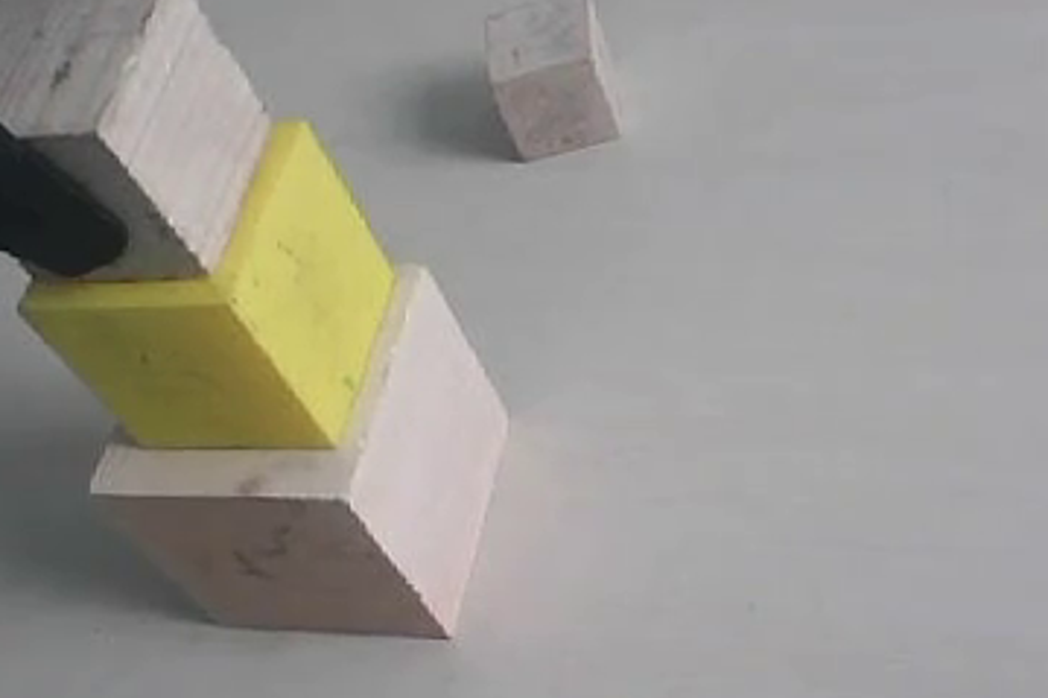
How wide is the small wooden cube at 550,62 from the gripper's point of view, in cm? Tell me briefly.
The breadth of the small wooden cube at 550,62 is about 4.2cm.
